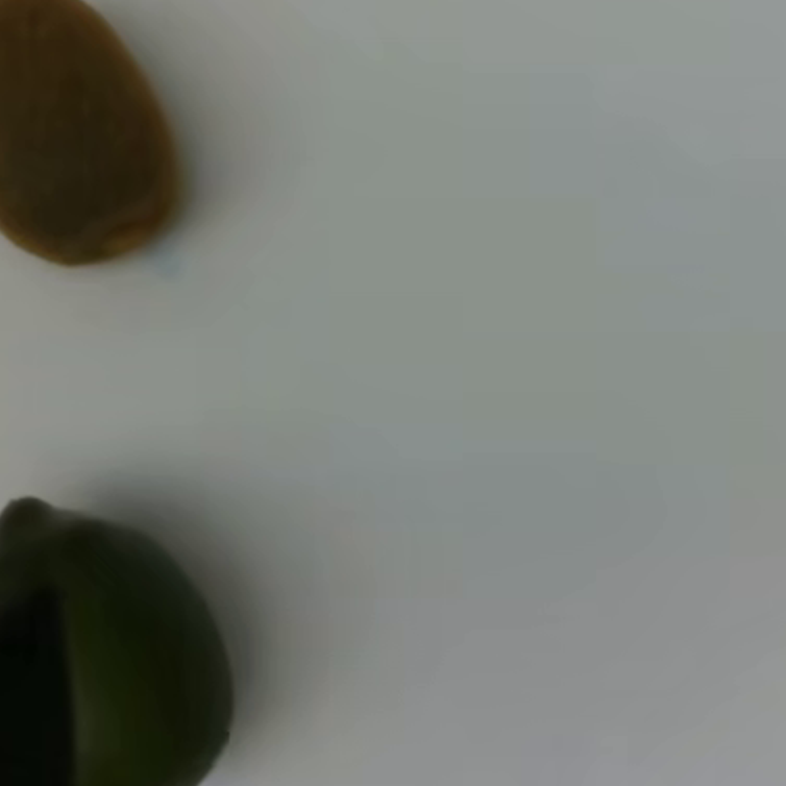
Input: Sideways and up-down adjustment to point the claw at the lime near column 132, row 634 (mm)? A rough figure will do.
Output: left: 71 / down: 100
Input: What's the range from the camera to the lime near column 132, row 634 (mm)? A rough figure will do. Digits only.
Output: 278
